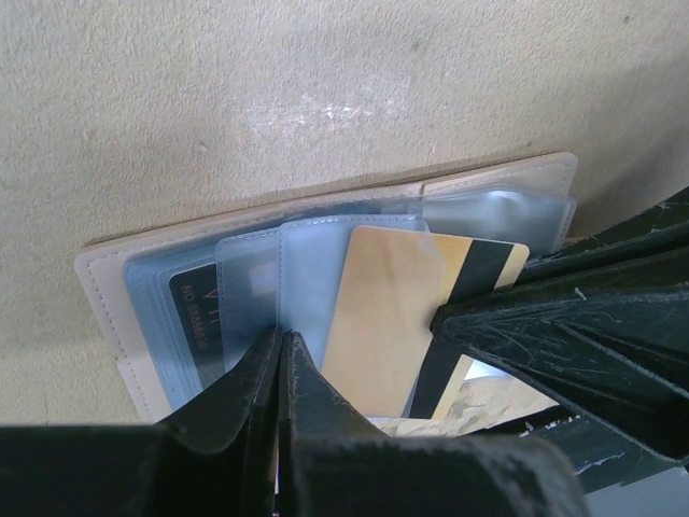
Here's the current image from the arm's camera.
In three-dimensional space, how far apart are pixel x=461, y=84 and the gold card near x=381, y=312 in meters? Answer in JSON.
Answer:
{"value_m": 0.073}
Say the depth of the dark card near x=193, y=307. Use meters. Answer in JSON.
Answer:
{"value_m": 0.138}
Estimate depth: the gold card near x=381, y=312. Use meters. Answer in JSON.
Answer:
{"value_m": 0.154}
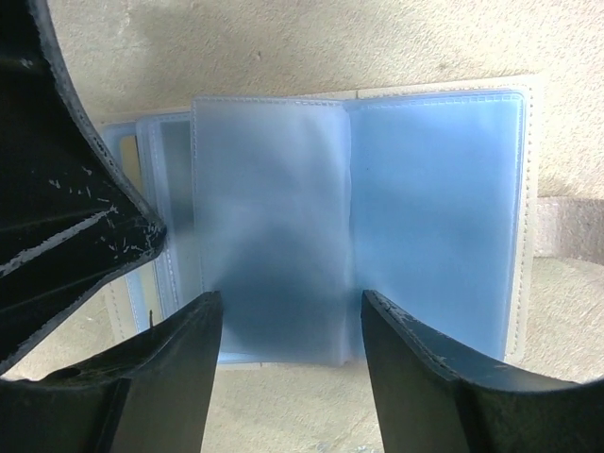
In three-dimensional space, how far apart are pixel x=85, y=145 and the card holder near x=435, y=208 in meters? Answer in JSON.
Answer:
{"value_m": 0.106}
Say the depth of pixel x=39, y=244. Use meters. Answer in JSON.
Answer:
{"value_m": 0.088}
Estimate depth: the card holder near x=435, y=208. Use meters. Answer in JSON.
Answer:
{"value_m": 0.139}
